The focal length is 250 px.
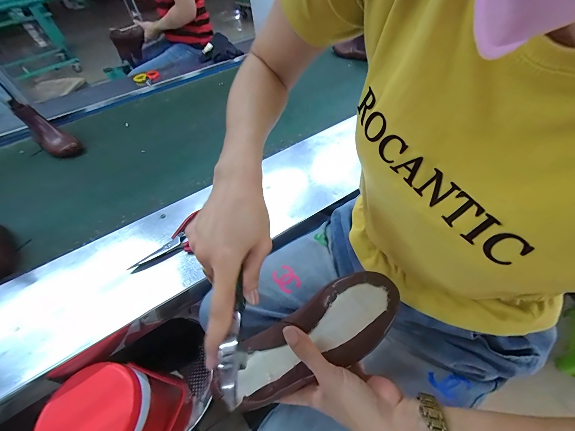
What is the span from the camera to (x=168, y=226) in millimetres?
547

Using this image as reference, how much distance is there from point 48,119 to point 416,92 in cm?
125.4

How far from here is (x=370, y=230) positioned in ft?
1.203

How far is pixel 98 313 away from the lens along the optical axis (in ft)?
1.413

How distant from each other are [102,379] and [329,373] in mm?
390

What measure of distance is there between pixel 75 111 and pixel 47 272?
0.771m

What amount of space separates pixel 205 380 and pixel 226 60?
1234 mm

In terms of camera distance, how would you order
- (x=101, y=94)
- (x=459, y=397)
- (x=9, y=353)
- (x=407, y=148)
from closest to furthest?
(x=407, y=148), (x=459, y=397), (x=9, y=353), (x=101, y=94)

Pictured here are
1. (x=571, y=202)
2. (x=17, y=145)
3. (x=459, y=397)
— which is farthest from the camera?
(x=17, y=145)

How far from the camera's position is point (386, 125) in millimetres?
194

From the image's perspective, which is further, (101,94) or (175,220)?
(101,94)

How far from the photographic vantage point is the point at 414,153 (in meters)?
0.189

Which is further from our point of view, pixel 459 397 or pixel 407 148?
pixel 459 397

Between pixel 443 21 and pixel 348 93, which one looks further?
pixel 348 93

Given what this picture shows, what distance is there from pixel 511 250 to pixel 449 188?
5.5 centimetres

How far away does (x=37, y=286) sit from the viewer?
47.3cm

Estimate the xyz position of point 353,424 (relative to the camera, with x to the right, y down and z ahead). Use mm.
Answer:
(57, 180, 212)

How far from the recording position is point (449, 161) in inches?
7.01

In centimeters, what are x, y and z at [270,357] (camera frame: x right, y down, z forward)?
(-1.9, 15.2, 26.2)

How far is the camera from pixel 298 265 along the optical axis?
470mm

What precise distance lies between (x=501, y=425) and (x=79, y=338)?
1.821ft

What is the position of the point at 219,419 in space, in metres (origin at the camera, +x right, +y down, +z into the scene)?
(-0.254, 0.763, 0.920)

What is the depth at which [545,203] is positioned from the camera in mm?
142
